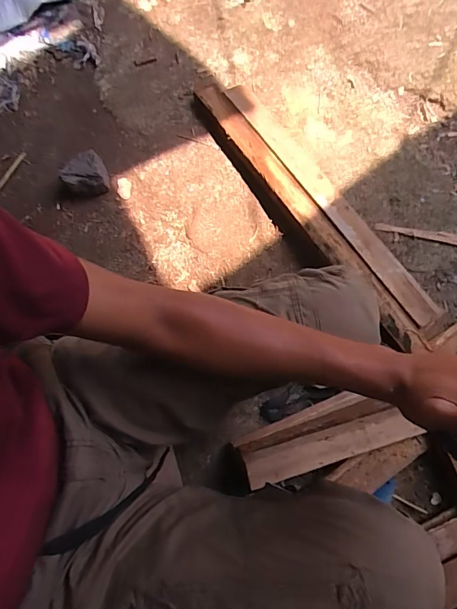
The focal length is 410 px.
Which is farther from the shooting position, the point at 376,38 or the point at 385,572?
the point at 376,38

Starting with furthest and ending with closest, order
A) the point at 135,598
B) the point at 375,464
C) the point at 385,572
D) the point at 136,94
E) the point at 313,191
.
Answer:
the point at 136,94
the point at 313,191
the point at 375,464
the point at 135,598
the point at 385,572

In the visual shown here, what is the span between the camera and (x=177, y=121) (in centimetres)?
104.2

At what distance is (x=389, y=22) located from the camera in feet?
3.751

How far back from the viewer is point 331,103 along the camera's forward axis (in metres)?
1.070

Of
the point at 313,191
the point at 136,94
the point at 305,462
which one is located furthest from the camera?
the point at 136,94

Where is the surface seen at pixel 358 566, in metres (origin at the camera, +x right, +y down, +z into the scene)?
(0.121, 0.243, 0.379)

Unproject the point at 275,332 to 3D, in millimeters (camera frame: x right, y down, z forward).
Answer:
(46, 28, 405)

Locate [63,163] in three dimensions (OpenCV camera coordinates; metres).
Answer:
(-0.399, -0.340, 0.987)

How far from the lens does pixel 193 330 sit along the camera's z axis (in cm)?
39.5

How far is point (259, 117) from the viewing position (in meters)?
1.008

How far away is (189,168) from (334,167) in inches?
14.27

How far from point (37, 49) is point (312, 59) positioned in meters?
0.725

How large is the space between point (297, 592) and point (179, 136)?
38.27 inches

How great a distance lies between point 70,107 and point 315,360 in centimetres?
97.9

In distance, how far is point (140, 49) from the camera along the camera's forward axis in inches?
42.76

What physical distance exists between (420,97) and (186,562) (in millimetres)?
1221

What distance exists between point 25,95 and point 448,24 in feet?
3.832

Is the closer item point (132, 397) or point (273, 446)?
point (132, 397)

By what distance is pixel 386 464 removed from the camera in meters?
0.844

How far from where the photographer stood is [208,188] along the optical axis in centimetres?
100.3

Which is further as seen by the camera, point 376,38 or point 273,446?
point 376,38

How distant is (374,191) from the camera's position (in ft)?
3.336
